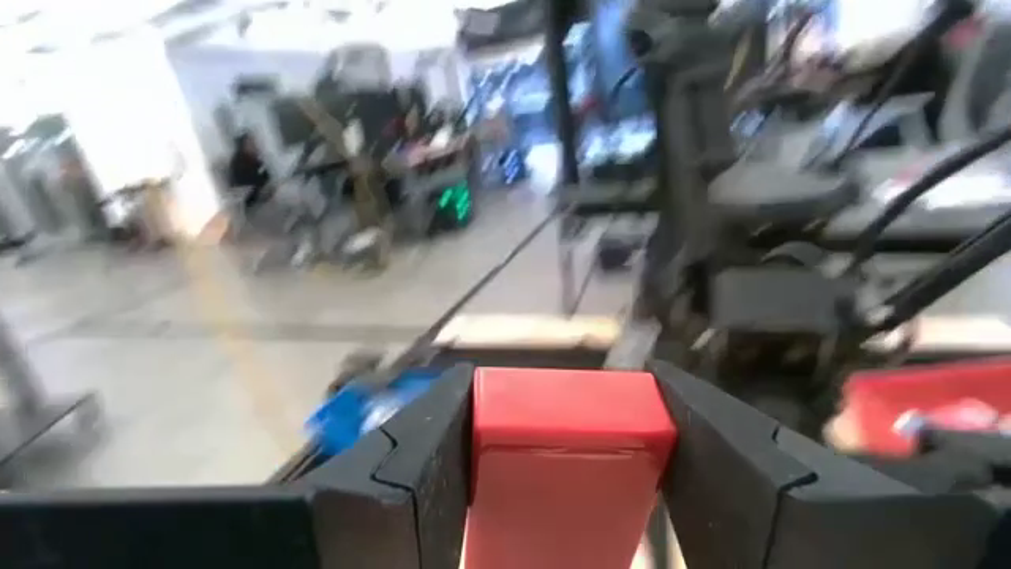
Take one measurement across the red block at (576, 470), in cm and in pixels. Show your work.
Real size: about 3.4 cm
Endpoints: (475, 468), (661, 473)
Size in pixels = sqrt((661 - 475)^2 + (473 - 468)^2) = 186 px
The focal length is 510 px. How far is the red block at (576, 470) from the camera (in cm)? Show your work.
Depth = focal length * real size / size in pixels = 510 * 3.4 / 186 = 9.3 cm
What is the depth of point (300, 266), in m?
4.731
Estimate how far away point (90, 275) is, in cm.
492.1
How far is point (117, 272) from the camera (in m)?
4.978
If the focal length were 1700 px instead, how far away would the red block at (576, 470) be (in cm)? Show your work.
Depth = focal length * real size / size in pixels = 1700 * 3.4 / 186 = 31.1 cm
